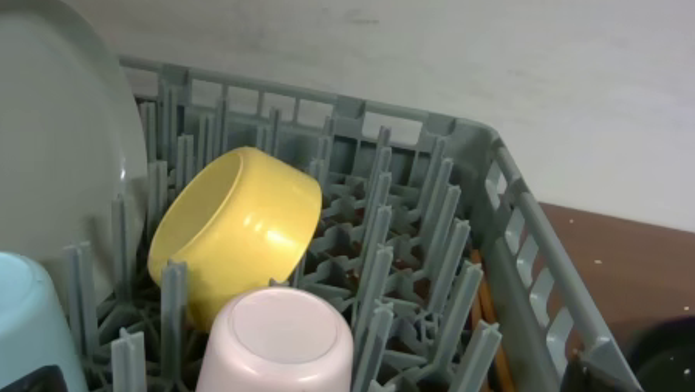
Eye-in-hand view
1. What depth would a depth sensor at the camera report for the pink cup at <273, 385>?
176 millimeters
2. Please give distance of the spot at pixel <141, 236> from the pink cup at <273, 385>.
228 millimeters
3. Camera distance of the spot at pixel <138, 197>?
369 millimeters
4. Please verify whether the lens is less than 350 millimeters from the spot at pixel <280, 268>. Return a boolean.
True
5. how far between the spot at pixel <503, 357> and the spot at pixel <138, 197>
284 millimeters
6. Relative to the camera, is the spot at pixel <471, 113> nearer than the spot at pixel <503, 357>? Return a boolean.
False
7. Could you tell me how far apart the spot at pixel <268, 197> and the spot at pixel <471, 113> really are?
388 millimeters
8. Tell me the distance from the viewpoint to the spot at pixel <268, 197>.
276 millimeters
